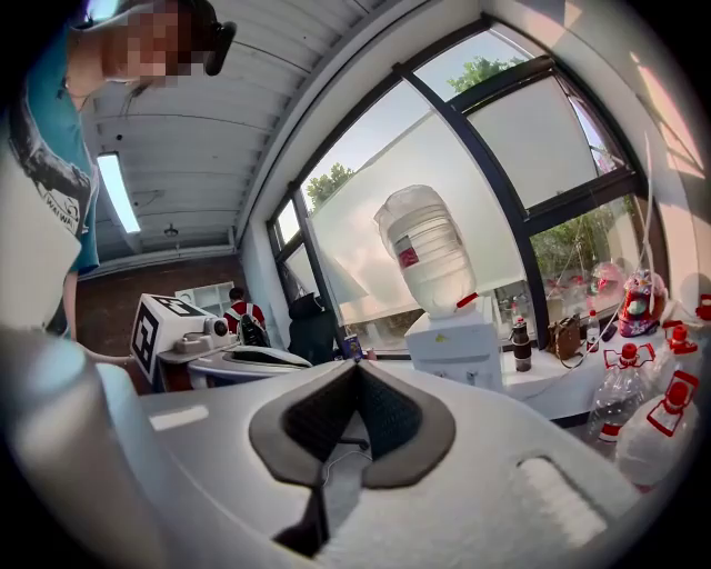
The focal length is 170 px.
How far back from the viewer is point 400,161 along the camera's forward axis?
1.03 metres

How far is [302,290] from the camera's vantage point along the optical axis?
85.05 inches

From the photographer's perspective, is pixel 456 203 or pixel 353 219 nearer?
pixel 456 203

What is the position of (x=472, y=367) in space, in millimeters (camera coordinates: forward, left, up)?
(432, -366, -281)

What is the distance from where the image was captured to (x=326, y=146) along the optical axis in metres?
1.41

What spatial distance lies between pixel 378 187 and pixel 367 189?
10.6 cm

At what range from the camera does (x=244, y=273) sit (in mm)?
2697

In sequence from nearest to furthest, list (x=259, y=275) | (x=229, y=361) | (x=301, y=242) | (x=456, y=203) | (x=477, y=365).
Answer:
(x=229, y=361) → (x=477, y=365) → (x=456, y=203) → (x=301, y=242) → (x=259, y=275)

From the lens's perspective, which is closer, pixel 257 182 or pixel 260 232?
pixel 257 182

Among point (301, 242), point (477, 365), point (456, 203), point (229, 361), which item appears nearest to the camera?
point (229, 361)

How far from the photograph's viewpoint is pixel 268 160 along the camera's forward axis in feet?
4.76

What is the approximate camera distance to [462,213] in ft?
2.83

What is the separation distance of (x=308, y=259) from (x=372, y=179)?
3.799 feet

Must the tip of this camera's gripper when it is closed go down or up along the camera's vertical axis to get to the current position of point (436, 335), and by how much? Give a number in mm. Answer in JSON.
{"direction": "down", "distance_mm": 126}

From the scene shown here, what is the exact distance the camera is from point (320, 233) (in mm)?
1705

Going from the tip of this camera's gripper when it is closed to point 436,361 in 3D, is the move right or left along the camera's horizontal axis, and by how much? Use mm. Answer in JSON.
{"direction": "right", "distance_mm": 274}

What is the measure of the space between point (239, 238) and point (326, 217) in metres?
2.00

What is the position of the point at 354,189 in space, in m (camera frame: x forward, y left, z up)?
(1.328, 0.014, 0.756)

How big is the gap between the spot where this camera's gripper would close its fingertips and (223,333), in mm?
152

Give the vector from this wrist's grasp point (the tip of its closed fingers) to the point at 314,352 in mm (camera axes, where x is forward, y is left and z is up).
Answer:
(1036, 295, -488)

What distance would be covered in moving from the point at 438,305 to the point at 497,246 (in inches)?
25.83

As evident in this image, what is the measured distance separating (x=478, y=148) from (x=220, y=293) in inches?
133.90

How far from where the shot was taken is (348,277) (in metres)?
1.55

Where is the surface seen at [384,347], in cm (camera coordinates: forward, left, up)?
(151.4, -26.9, -65.3)

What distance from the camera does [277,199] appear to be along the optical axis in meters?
2.02

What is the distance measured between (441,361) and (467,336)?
0.13 m

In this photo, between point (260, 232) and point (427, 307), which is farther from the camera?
point (260, 232)
